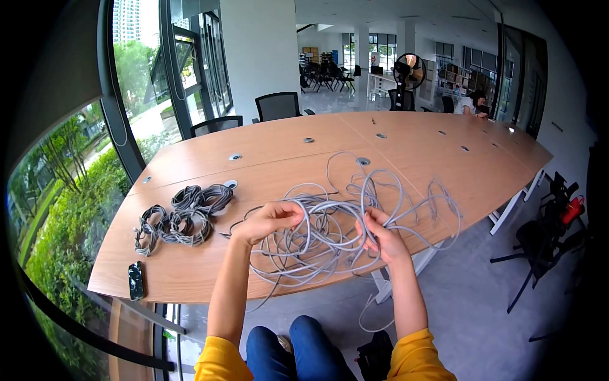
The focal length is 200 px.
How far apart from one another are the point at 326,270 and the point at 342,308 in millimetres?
782

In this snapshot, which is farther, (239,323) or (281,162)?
(281,162)

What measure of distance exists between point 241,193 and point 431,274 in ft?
4.352

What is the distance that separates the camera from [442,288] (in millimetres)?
933

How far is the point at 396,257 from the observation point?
29.9cm

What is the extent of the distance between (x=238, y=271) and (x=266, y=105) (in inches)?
74.40

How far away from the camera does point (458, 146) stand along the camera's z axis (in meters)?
1.063

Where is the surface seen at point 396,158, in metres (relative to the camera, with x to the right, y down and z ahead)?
(0.455, -0.160, 0.887)

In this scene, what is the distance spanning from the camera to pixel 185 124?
1897 mm

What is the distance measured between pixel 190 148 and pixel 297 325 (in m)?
1.201

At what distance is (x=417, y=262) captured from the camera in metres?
0.689

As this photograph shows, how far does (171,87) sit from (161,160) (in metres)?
1.274

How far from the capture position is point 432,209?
0.578 m

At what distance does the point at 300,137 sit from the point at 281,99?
1067 millimetres

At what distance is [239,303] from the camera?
291 mm

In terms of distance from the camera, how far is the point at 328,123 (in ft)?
4.073

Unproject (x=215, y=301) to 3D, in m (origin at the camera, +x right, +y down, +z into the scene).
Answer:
(-0.154, 0.188, 0.270)

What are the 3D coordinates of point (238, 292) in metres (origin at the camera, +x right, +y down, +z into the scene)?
(-0.115, 0.176, 0.293)

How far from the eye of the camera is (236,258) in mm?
302
